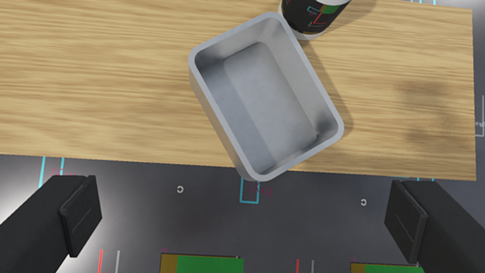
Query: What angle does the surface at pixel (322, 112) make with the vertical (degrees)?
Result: 0
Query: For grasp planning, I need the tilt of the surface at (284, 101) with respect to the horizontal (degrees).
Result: 0
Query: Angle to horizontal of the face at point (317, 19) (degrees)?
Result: 90
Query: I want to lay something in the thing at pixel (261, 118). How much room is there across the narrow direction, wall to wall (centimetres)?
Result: 8.7
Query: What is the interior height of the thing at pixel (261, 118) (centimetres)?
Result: 5.7
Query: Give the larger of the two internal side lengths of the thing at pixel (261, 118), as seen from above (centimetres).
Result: 12.2
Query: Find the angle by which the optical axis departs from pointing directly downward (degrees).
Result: 10
